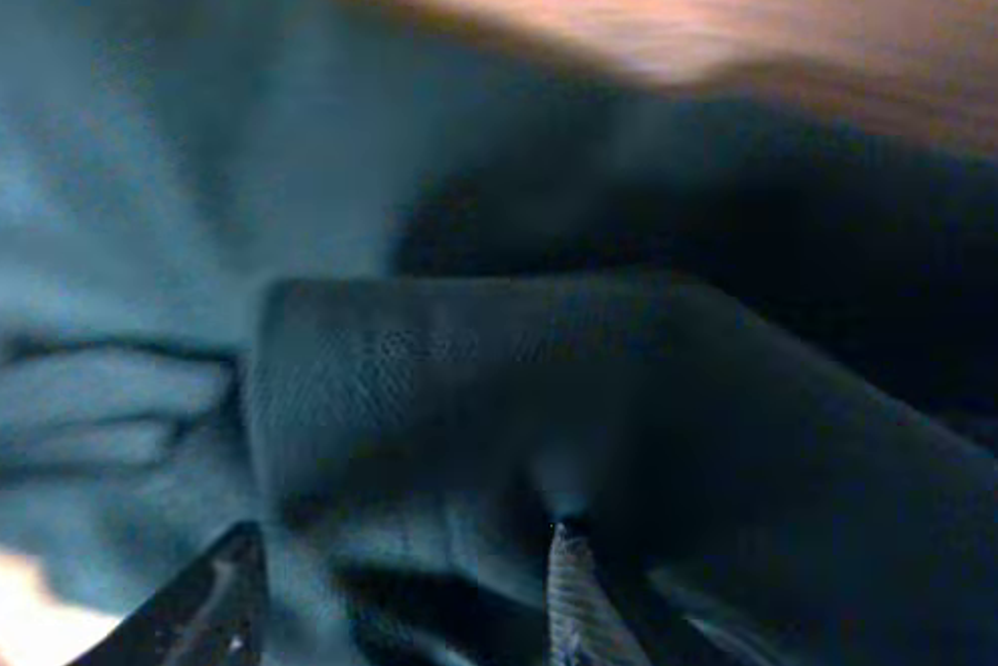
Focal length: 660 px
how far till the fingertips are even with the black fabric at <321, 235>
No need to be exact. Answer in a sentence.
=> Along where the gripper points, the separation between its tips and the black fabric at <321, 235> is 7 cm.
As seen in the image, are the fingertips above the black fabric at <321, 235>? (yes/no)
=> No.
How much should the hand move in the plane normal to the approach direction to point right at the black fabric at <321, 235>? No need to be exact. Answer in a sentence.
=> It's 2 cm to the left and 3 cm up in the gripper's frame.
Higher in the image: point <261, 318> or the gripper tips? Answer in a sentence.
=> Point <261, 318> is higher in the image.
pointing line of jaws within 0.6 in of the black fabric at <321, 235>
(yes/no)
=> No.
